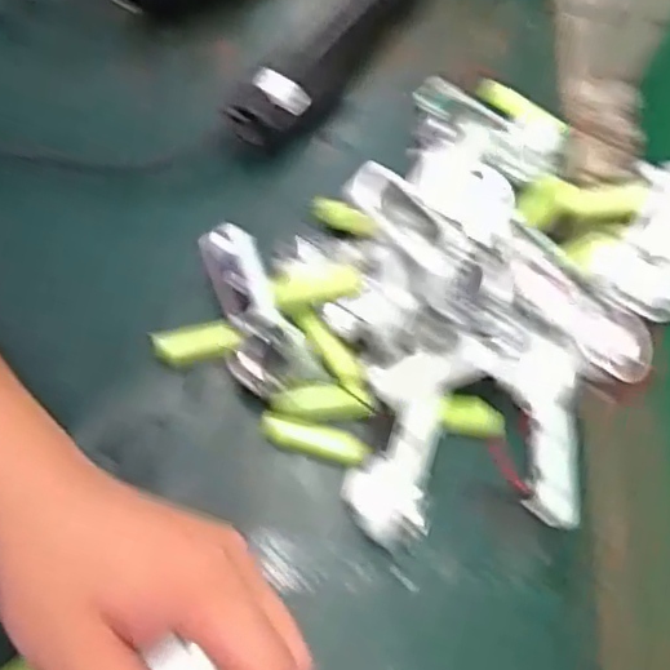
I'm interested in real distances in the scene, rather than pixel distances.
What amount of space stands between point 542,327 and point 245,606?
21.9 cm

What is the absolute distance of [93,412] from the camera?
17.44 inches

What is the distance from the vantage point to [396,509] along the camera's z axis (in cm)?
40.7

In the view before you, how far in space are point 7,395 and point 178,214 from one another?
0.544 feet

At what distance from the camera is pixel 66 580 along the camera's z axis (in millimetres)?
290

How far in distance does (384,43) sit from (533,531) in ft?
1.075

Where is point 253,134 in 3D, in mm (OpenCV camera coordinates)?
(-49, -121, 478)

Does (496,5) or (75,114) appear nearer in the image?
(75,114)

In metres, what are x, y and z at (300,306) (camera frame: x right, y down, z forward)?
(-0.020, -0.016, 0.444)

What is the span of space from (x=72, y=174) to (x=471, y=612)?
0.333 meters

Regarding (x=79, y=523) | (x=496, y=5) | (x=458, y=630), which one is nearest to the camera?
(x=79, y=523)

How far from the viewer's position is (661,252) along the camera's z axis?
0.474 meters

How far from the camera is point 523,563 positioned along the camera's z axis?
418mm

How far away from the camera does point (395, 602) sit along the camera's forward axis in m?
0.411

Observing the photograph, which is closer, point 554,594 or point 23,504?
point 23,504

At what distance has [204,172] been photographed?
1.555 ft

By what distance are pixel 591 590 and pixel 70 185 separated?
1.202 feet

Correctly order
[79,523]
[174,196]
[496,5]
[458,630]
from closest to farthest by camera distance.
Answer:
1. [79,523]
2. [458,630]
3. [174,196]
4. [496,5]

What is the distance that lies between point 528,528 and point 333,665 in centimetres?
12.1

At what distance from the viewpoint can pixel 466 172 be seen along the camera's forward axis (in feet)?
1.541

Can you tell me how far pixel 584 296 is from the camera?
45.0 centimetres

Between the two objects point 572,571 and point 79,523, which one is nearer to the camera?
point 79,523

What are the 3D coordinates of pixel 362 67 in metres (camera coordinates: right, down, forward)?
(0.018, -0.179, 0.531)
